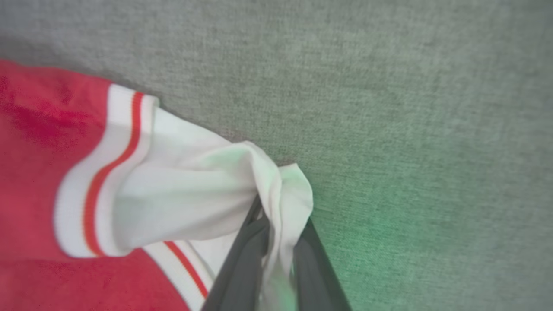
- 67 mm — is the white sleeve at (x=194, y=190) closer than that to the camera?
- no
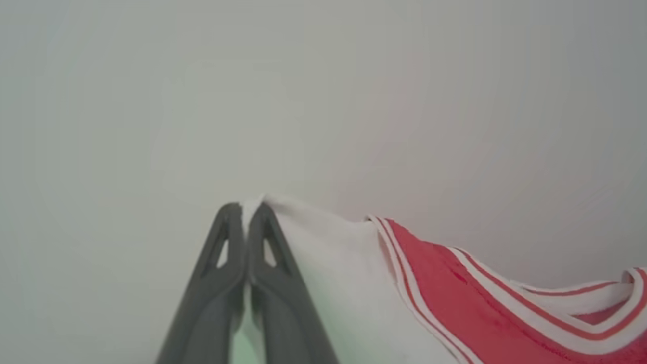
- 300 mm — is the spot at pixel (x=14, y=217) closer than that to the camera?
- yes
